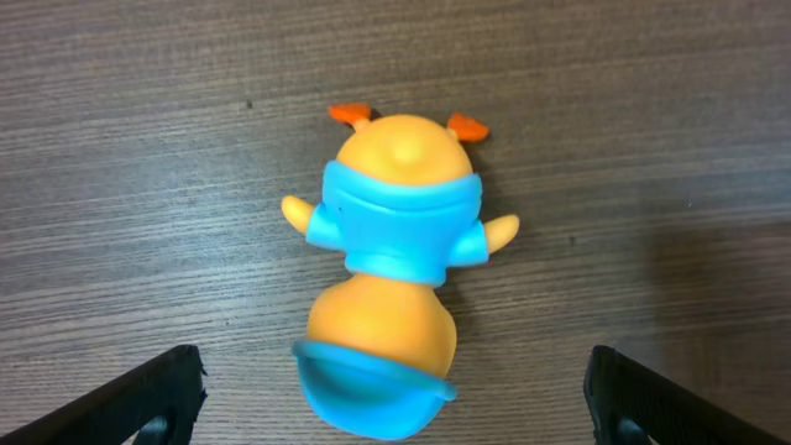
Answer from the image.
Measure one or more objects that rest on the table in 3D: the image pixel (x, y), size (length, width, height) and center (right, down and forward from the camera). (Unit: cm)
1. blue orange rubber toy: [402, 195]; [11.1, 7.4, 5.1]; [-0.1, 0.9, 13.7] cm

